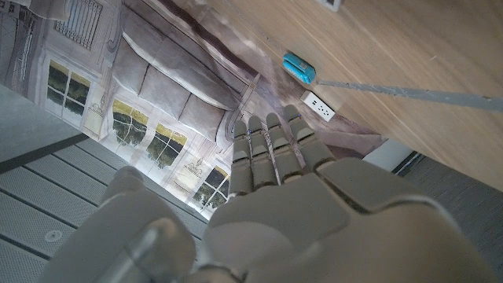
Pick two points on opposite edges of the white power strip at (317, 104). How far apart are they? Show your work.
True size ≈ 14.6 cm
Endpoints: (304, 93), (331, 117)
Size in pixels = √((331 - 304)² + (117 - 93)²) = 36 px
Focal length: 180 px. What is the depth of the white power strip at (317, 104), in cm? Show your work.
Depth = focal length · true size / size in pixels = 180 · 14.6 / 36 = 73.0 cm
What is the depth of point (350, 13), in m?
0.16
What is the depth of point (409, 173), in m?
1.54
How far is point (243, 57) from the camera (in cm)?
75.9
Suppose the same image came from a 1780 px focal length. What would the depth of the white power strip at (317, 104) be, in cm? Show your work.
Depth = focal length · true size / size in pixels = 1780 · 14.6 / 36 = 721.9 cm
